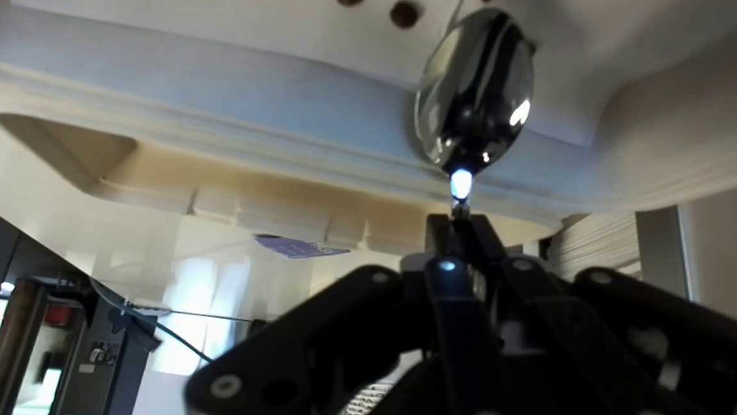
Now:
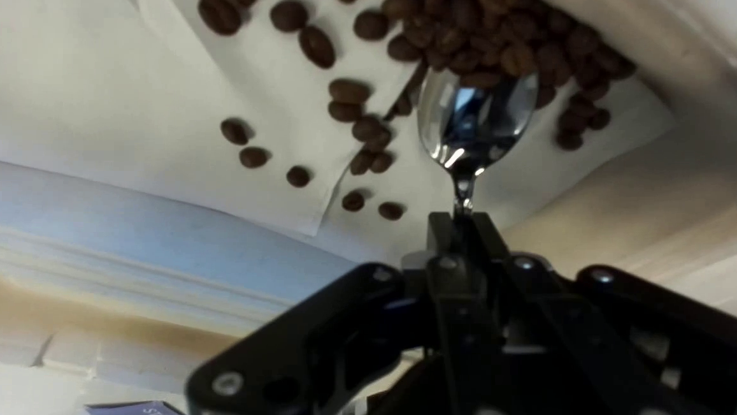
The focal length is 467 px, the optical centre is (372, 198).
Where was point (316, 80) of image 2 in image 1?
out of view
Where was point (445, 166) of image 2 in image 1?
moved
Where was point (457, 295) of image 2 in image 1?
on the gripper
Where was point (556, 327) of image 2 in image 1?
on the gripper
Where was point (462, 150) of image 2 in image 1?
moved
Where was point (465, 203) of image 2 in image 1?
moved
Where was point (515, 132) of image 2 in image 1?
moved
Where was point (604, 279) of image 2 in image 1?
on the gripper
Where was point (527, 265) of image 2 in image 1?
on the gripper
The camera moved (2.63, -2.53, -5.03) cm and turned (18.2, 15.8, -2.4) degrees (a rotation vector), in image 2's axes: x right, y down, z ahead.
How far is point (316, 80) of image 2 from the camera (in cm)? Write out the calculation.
Match in image 1: out of view, so can't triangulate
Estimated depth ≈ 14.0 cm
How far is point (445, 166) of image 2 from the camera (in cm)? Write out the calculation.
Match in image 1: it moved, so can't triangulate
Estimated depth ≈ 15.3 cm
